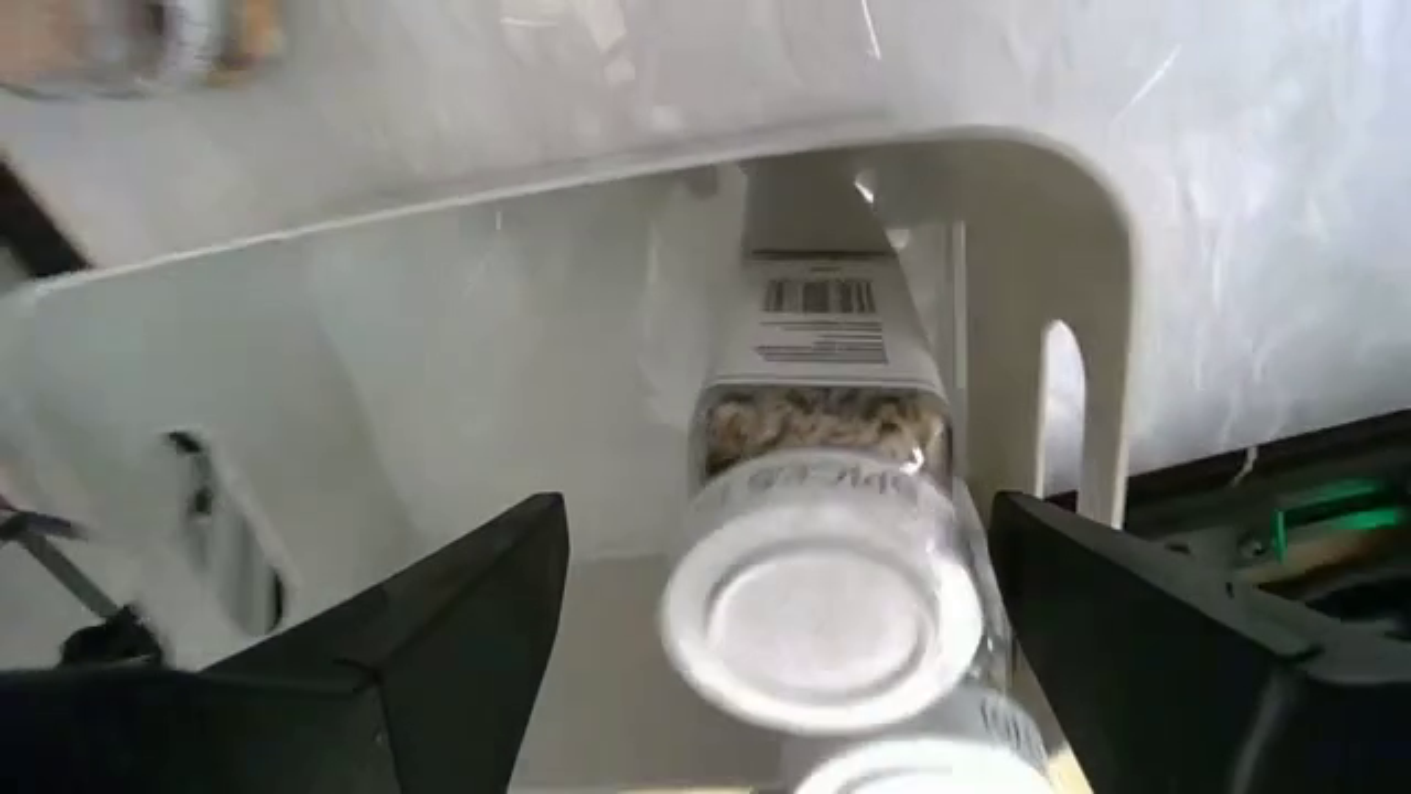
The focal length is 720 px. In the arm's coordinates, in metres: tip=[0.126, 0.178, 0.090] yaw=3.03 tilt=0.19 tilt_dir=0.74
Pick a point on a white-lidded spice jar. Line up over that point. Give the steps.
White-lidded spice jar: pixel (823, 578)
Where the gripper would land: (784, 522)
Error right in the picture ≈ 0.006 m
Error up in the picture ≈ 0.003 m
Picture right, in the arm's axes = (cos(yaw), sin(yaw)) = (cos(3.03), sin(3.03)) = (-0.994, 0.111)
Picture up, in the arm's axes = (-sin(yaw), cos(yaw)) = (-0.111, -0.994)
Move = error right × picture right + error up × picture up = 0.006 × (-0.994, 0.111) + 0.003 × (-0.111, -0.994) = (-0.006, -0.002) m
Goal = tip + move = (0.126, 0.178) + (-0.006, -0.002) = (0.120, 0.176) m
Distance to move = √((-0.006)² + (-0.002)²) = 0.006 m
Lined up already (within 0.02 m)? 0.006 < 0.02, so yes
